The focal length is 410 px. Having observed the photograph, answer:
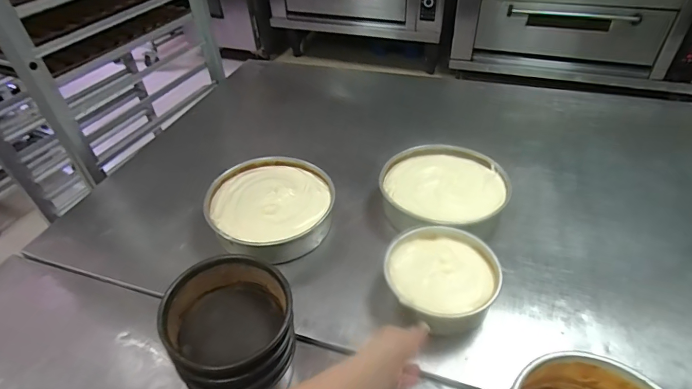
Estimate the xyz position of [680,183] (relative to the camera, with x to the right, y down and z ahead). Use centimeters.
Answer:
(75.2, -2.5, 91.2)

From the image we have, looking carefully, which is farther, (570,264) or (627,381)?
(570,264)

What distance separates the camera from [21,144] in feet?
4.562

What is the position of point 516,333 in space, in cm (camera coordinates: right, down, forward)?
(27.8, 22.6, 65.5)

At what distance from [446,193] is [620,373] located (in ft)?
1.532

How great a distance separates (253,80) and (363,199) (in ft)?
2.664

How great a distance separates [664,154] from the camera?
1012 millimetres

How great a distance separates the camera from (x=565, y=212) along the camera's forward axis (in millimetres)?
836

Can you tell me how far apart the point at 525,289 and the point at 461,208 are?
0.192 metres

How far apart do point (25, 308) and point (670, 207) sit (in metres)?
1.308

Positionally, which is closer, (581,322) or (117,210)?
(581,322)

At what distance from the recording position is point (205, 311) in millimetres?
581

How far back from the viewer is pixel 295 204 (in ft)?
2.781

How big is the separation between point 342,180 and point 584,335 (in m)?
0.560

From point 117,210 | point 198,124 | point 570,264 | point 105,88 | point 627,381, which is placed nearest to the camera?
point 627,381

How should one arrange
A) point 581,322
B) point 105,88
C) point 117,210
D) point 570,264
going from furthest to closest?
point 105,88, point 117,210, point 570,264, point 581,322

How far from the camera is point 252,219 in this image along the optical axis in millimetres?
823

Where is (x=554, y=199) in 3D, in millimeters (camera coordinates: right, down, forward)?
(443, 10, 861)

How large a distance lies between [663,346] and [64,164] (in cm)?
183.3

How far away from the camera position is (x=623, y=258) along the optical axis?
0.760 metres

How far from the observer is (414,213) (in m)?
0.811

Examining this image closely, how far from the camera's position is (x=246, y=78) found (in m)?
1.488
